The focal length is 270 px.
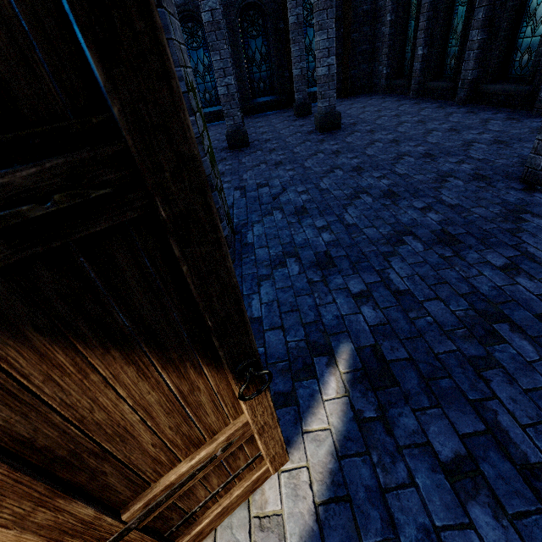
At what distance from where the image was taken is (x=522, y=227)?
3.23 m

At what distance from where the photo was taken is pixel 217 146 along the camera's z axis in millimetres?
9742

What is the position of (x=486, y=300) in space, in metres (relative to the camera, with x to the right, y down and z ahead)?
(1.95, 0.26, 2.45)

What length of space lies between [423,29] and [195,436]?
14.5 metres

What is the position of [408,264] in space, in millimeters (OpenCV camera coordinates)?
(1527, -70, 3008)

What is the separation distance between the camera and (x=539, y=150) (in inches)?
149

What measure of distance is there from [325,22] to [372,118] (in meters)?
3.31

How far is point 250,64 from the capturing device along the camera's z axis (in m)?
14.2

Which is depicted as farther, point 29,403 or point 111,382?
point 111,382

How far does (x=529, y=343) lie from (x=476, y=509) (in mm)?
1317

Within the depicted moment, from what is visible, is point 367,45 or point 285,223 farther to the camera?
point 367,45

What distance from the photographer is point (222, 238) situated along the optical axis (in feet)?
2.42

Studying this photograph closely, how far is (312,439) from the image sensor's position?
1770 millimetres

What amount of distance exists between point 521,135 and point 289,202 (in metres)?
5.39

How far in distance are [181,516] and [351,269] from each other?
2540mm

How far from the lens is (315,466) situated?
1.65m

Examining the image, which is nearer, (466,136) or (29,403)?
(29,403)

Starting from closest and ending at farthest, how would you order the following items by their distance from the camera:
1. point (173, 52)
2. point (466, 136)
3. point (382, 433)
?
point (382, 433)
point (173, 52)
point (466, 136)

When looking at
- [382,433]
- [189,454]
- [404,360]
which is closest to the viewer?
[189,454]

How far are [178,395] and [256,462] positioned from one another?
896 millimetres

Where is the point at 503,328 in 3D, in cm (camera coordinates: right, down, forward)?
(189, 46, 220)

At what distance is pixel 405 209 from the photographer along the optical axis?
13.1 feet

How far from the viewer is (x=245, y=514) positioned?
1.52 m
